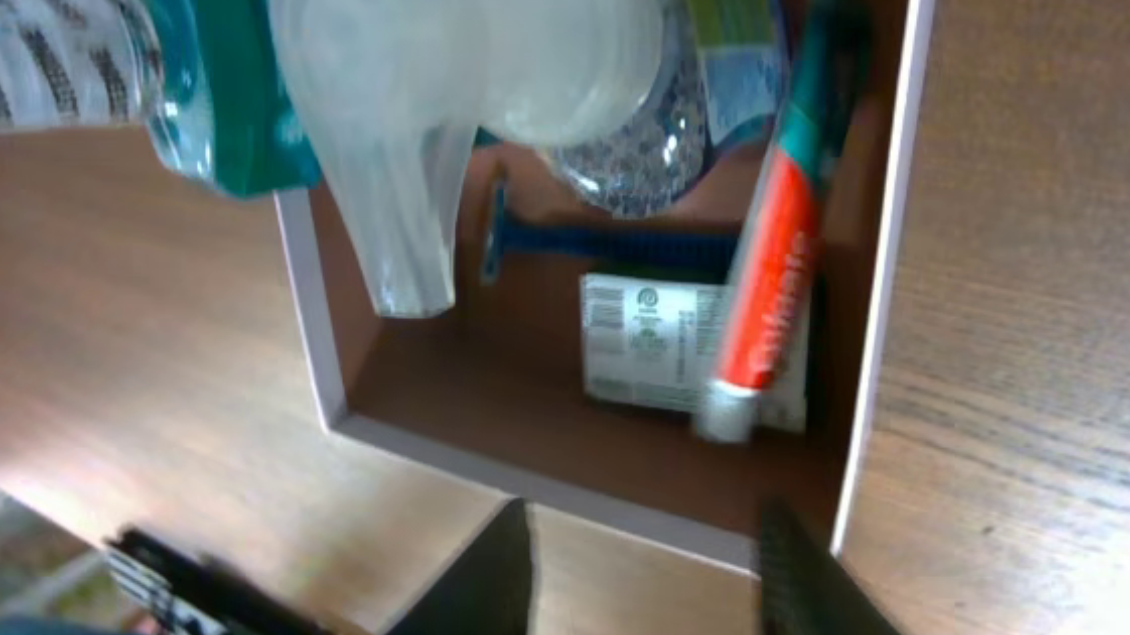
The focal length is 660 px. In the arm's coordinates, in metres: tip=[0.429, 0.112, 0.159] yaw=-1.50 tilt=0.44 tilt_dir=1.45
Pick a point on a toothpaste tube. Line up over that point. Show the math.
Toothpaste tube: pixel (774, 267)
Spot straight below the gripper: (802, 279)
Offset right in the picture ≈ -0.008 m
Offset up in the picture ≈ 0.004 m
Picture right, in the arm's axes = (cos(yaw), sin(yaw)) = (cos(-1.50), sin(-1.50)) = (0.071, -0.997)
Picture up, in the arm's axes = (-sin(yaw), cos(yaw)) = (0.997, 0.071)
Move = offset right · picture right + offset up · picture up = -0.008 · (0.071, -0.997) + 0.004 · (0.997, 0.071) = (0.003, 0.008) m
New position = tip + move = (0.429, 0.112) + (0.003, 0.008) = (0.432, 0.120) m
Distance to move = √(0.003² + 0.008²) = 0.009 m
Lined up to begin with (within 0.02 m)? 0.009 < 0.02, so yes
